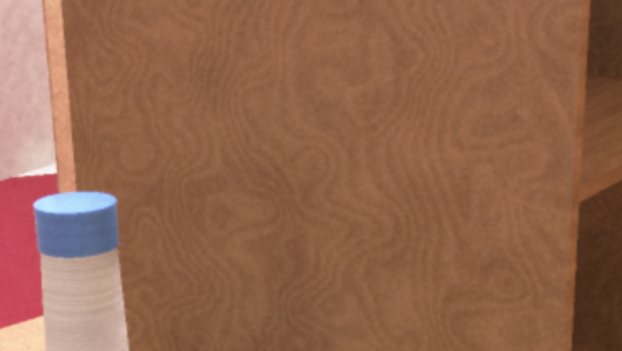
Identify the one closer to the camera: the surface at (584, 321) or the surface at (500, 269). surface at (500, 269)
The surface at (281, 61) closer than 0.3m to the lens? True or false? False
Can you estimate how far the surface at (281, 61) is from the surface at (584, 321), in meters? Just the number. 0.286
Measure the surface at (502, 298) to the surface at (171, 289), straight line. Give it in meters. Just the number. 0.168
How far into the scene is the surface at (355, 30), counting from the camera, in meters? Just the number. 0.454
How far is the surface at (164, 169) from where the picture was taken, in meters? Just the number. 0.528
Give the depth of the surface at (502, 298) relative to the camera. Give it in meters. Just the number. 0.440
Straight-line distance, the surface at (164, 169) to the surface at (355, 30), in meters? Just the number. 0.120
